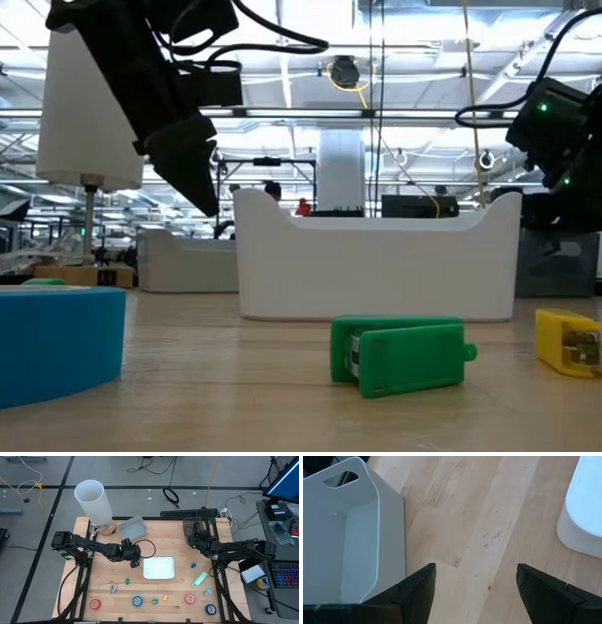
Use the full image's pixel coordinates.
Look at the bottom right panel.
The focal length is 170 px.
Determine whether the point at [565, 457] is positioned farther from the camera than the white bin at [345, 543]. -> no
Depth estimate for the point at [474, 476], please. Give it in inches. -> around 9.2 in
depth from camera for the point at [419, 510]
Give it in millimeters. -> around 259 mm
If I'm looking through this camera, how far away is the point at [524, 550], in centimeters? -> around 18.5 cm
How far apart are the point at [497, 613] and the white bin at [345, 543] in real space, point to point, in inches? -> around 11.0 in
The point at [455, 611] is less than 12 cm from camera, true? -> no
